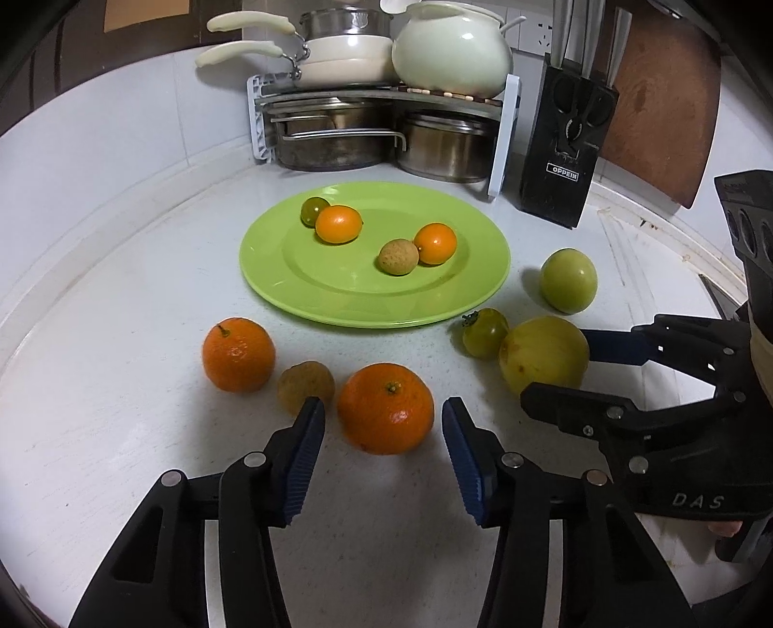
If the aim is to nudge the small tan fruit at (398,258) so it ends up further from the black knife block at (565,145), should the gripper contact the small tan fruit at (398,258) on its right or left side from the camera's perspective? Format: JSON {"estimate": "right"}
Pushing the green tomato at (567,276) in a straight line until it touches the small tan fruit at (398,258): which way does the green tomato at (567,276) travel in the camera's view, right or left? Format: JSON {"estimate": "left"}
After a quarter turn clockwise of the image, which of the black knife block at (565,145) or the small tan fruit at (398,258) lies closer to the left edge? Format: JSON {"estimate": "the small tan fruit"}
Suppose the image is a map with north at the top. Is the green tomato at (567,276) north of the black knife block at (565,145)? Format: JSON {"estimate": "no"}
